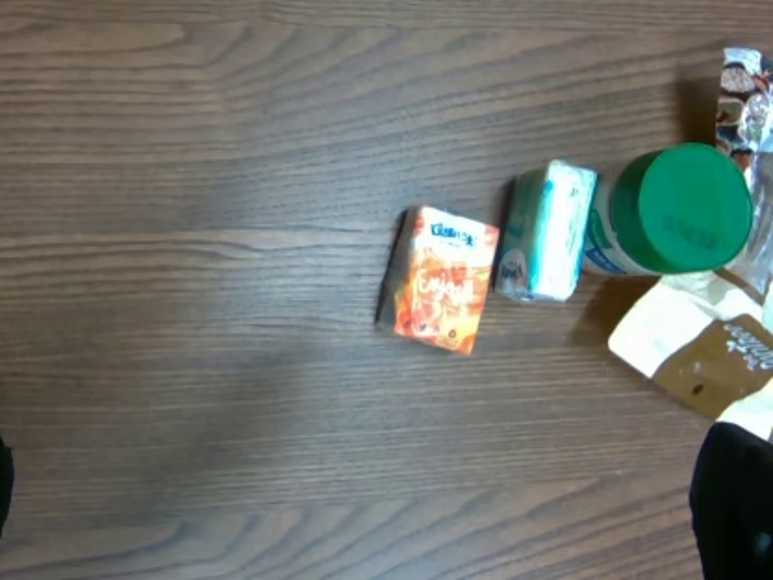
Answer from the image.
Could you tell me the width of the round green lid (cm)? roughly 6.9 centimetres
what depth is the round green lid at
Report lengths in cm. It's about 30.0 centimetres away.
